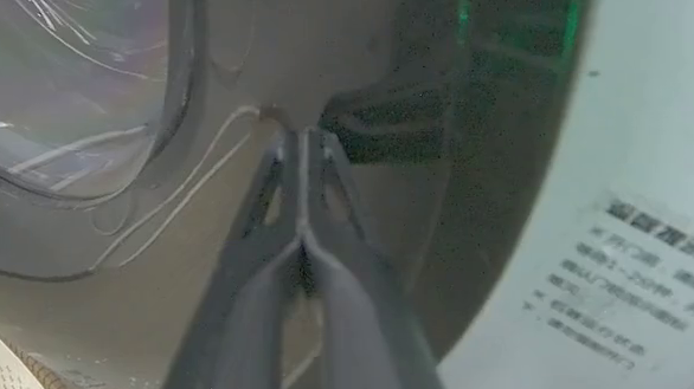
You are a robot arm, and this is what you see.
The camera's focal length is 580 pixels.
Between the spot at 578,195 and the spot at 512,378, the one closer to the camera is the spot at 578,195.
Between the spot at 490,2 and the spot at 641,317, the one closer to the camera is the spot at 490,2.
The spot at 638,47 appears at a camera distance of 104 millimetres.
